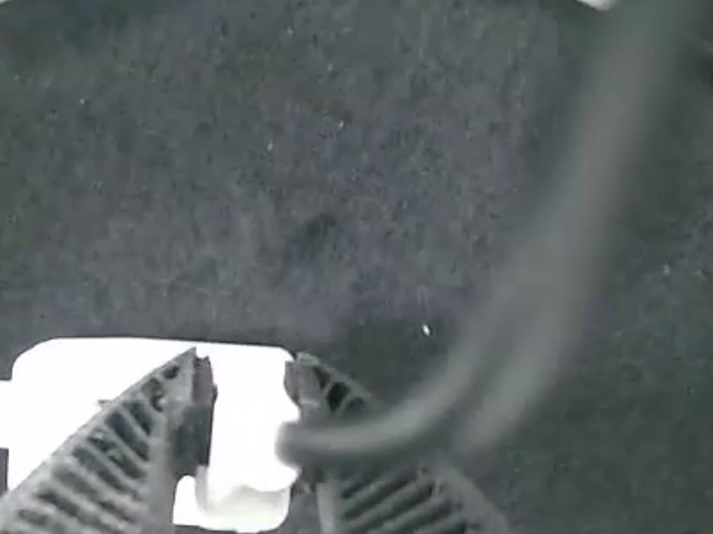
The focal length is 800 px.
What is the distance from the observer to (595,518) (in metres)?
0.144

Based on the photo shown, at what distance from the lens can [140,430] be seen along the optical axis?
0.107 meters

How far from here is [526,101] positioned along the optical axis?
0.136m

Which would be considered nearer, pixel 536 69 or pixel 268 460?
pixel 268 460

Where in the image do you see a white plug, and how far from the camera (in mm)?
[82,393], 134 mm

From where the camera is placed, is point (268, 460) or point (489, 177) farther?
point (489, 177)

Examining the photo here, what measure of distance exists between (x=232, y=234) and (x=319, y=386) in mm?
34

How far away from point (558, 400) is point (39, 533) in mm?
89

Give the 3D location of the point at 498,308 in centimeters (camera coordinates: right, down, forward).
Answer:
(2.4, 0.7, 14.1)

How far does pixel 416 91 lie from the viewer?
13.7 cm

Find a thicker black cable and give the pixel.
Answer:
(568,211)

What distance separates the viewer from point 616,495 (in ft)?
0.471

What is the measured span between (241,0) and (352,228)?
0.140 ft

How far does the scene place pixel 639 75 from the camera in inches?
5.33

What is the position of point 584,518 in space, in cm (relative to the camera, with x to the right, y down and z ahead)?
(4.0, 4.4, 14.4)

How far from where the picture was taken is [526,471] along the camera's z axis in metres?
0.144

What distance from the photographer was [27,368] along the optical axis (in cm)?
13.8

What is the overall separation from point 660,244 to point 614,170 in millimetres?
15
